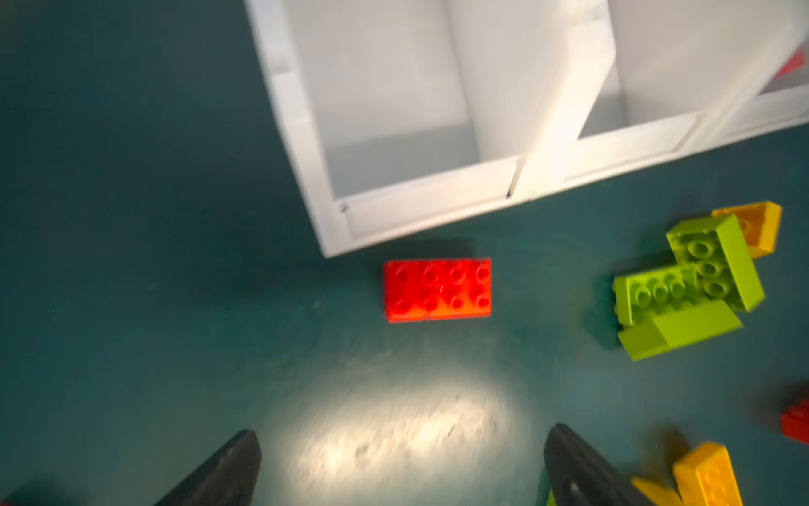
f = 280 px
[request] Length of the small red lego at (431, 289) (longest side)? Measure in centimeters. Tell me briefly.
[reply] Approximately 6.5 cm.
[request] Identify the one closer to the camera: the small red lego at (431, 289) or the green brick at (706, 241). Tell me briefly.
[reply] The small red lego, by the look of it.
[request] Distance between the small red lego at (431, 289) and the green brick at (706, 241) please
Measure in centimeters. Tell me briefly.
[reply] About 20.7 cm.
